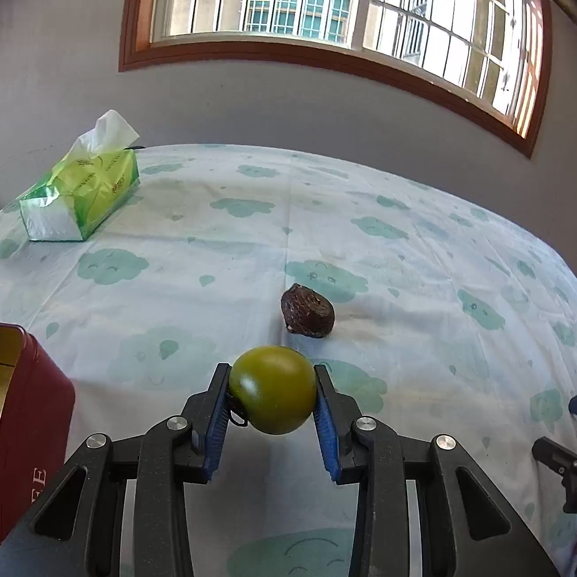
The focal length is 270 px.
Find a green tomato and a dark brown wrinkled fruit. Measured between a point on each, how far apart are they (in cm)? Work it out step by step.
Green tomato: pixel (272, 389), depth: about 9.6 cm
Dark brown wrinkled fruit: pixel (309, 311), depth: about 15.3 cm
Offset in the image plane: about 3.4 cm
Depth offset = 15.3 - 9.6 = 5.7 cm
Straight-line distance = sqrt(offset in the image plane^2 + depth offset^2) = sqrt(3.4^2 + 5.7^2) = 6.6 cm
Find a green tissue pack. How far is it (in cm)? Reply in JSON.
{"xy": [88, 195], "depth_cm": 20.0}
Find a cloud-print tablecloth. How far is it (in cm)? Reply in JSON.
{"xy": [423, 266], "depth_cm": 24.5}
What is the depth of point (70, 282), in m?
0.177
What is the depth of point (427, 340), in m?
0.176
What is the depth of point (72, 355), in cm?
13.5
